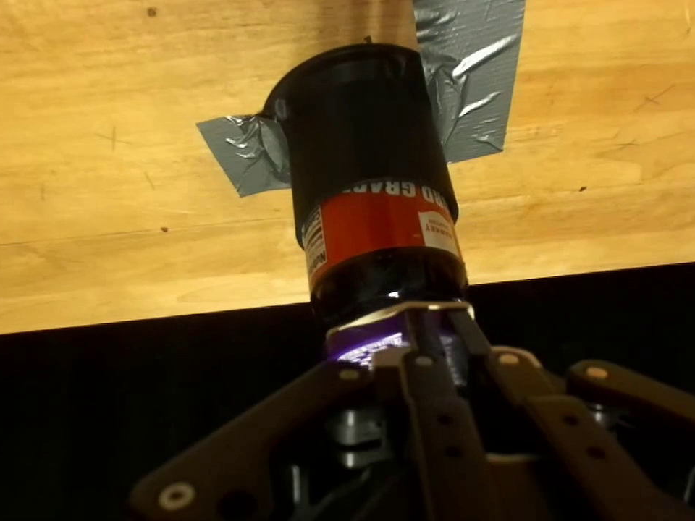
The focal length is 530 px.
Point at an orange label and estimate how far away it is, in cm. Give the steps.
Pixel: (382, 224)
Edge pixels: (302, 240), (450, 215)
Size in the image = √((450 - 302)² + (240 - 215)²) = 150 px
Actual size ≈ 6.5 cm
Depth = focal length · actual size / size in the image = 530 · 6.5 / 150 = 23.0 cm
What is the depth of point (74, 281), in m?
0.42
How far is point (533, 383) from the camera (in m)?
0.12
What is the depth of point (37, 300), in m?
0.44
